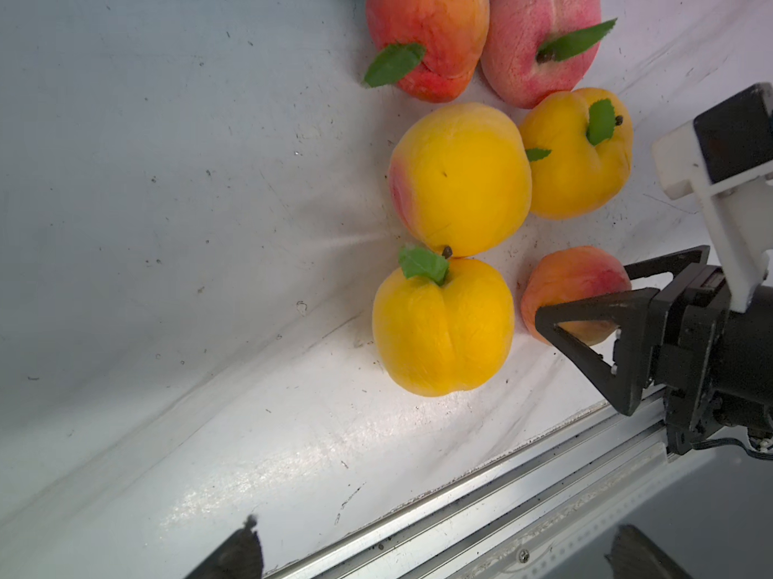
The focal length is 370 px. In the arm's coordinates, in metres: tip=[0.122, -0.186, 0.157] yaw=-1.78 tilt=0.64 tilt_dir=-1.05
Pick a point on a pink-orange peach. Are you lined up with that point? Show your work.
Pink-orange peach: at (572, 282)
Where the gripper would land, going straight down: (306, 410)
Offset right in the picture ≈ 0.148 m
Offset up in the picture ≈ 0.069 m
Picture right, in the arm's axes = (cos(yaw), sin(yaw)) = (cos(-1.78), sin(-1.78)) = (-0.208, -0.978)
Picture up, in the arm's axes = (-sin(yaw), cos(yaw)) = (0.978, -0.208)
Move = offset right · picture right + offset up · picture up = 0.148 · (-0.208, -0.978) + 0.069 · (0.978, -0.208) = (0.037, -0.159) m
Target = tip + move = (0.122, -0.186) + (0.037, -0.159) = (0.159, -0.345) m
Length of the move = √(0.037² + (-0.159)²) = 0.163 m
Lined up (within 0.02 m)? 0.163 ≥ 0.02, so no
